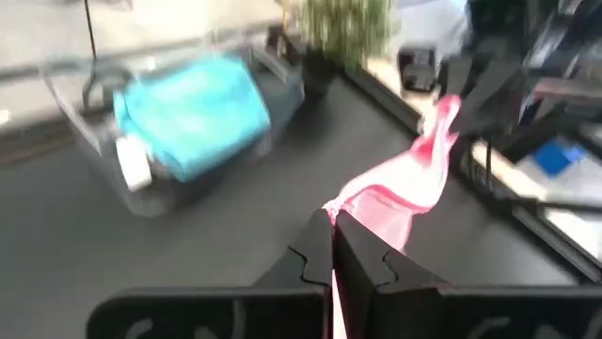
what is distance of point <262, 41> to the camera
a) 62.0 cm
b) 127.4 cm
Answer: a
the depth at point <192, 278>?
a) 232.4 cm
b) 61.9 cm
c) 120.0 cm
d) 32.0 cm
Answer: d
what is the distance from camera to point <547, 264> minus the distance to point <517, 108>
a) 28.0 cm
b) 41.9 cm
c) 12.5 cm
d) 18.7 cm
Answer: a
